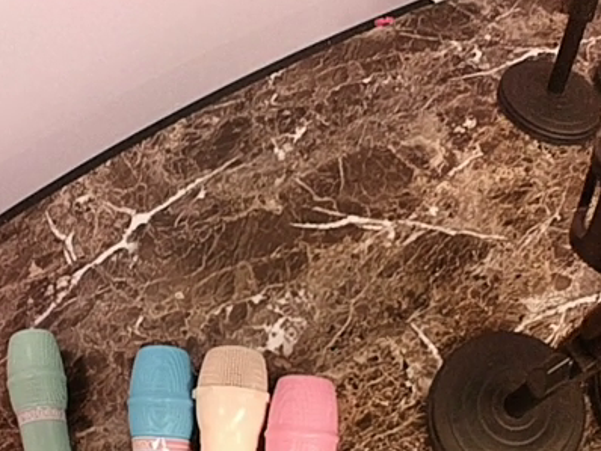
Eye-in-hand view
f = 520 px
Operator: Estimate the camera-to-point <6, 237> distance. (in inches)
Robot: 17
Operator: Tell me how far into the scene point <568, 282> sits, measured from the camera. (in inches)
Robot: 14
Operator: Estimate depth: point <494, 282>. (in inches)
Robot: 15
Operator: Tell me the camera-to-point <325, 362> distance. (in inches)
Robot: 14
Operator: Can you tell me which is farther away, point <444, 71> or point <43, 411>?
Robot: point <444, 71>
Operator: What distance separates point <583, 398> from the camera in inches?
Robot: 12
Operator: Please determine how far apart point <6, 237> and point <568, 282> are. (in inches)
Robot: 19
